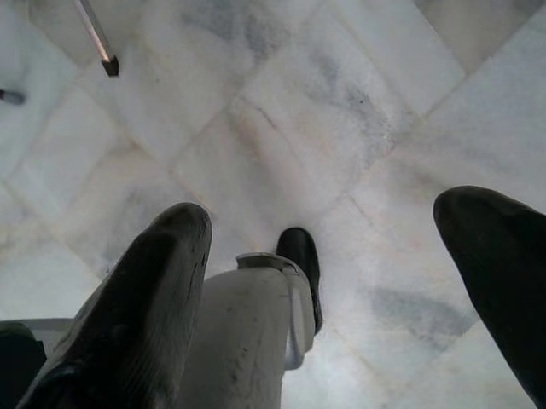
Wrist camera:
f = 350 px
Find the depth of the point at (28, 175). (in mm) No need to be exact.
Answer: 701 millimeters, roughly.
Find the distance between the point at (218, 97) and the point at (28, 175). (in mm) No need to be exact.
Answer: Best guess: 426 millimeters.
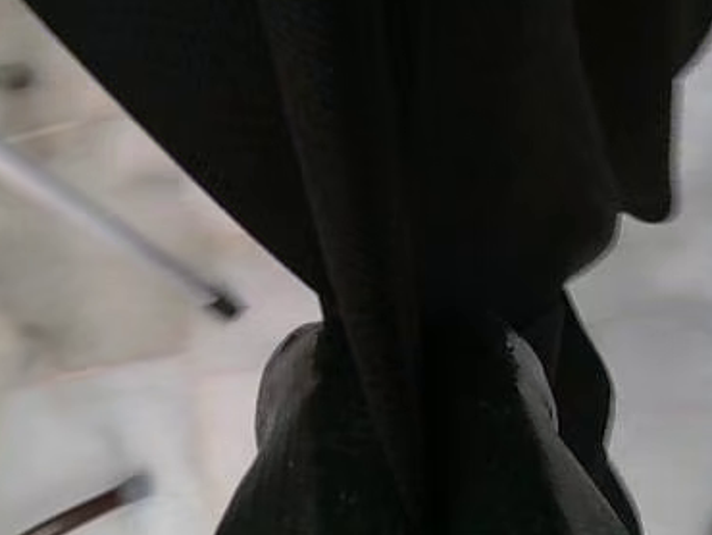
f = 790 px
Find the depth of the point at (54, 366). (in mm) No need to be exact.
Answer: 880 millimeters, roughly.
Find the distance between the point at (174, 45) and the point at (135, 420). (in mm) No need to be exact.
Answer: Best guess: 816 millimeters.
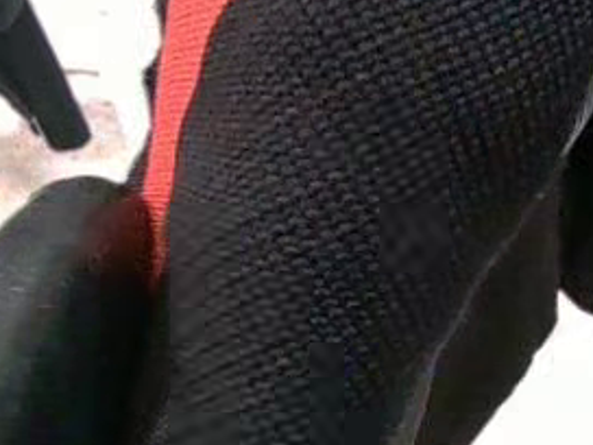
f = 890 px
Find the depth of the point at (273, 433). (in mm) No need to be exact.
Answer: 66 millimeters, roughly.
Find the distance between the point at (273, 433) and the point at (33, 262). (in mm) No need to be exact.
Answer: Best guess: 27 millimeters.
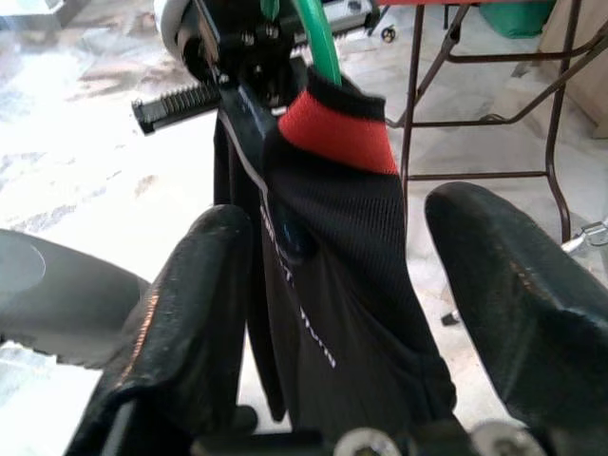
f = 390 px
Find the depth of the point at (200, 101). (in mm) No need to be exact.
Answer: 170 millimeters, roughly.
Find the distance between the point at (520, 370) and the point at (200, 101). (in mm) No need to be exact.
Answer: Best guess: 155 millimeters.
